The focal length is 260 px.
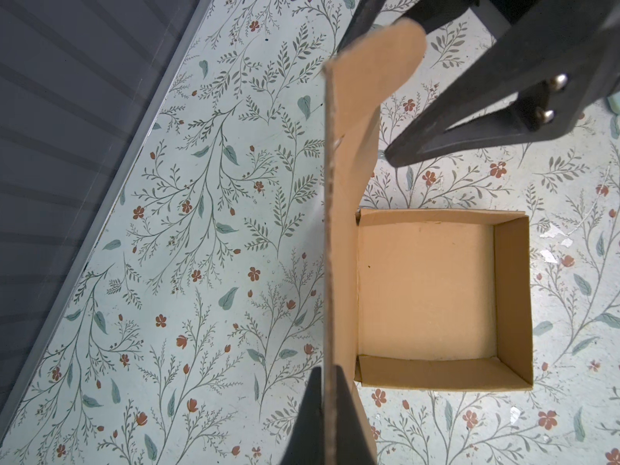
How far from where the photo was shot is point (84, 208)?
16.25 inches

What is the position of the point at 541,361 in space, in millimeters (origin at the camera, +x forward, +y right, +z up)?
(258, 243, -126)

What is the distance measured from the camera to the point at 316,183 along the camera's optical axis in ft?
1.098

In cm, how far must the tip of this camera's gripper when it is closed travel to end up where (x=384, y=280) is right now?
20.9

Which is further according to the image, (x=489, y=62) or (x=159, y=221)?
(x=159, y=221)

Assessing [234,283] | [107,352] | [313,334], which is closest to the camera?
[313,334]

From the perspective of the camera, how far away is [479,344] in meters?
0.267

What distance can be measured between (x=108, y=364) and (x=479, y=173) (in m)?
0.529

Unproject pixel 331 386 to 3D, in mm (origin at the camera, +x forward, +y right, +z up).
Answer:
(78, 7, -43)

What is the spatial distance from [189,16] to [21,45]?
0.226m

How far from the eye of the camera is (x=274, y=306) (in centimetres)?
32.9

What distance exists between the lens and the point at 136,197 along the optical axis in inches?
15.40

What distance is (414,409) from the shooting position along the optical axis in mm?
281

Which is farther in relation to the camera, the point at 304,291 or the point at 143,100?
the point at 143,100

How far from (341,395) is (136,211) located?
0.409 meters

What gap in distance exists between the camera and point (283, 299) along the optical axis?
0.328 meters

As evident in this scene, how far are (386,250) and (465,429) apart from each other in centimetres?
19.6

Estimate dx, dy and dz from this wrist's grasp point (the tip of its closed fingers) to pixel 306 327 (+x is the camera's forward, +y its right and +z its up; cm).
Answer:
(22.4, -0.8, -5.6)

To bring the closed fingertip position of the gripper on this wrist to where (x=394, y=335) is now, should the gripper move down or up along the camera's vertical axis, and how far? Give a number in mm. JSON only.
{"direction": "down", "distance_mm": 55}

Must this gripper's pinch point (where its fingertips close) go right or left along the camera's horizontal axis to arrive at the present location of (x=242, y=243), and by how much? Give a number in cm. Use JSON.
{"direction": "left", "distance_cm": 9.2}

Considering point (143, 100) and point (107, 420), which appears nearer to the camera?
point (107, 420)

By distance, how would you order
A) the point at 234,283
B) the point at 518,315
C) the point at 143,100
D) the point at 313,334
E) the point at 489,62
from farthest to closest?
the point at 143,100 → the point at 234,283 → the point at 313,334 → the point at 518,315 → the point at 489,62

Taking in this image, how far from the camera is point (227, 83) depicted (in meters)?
0.379

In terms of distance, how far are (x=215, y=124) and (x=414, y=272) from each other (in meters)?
0.322

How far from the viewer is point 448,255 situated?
0.912 feet

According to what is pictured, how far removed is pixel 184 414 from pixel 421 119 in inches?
15.91

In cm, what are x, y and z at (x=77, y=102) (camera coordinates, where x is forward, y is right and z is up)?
(35.2, -29.5, 15.5)
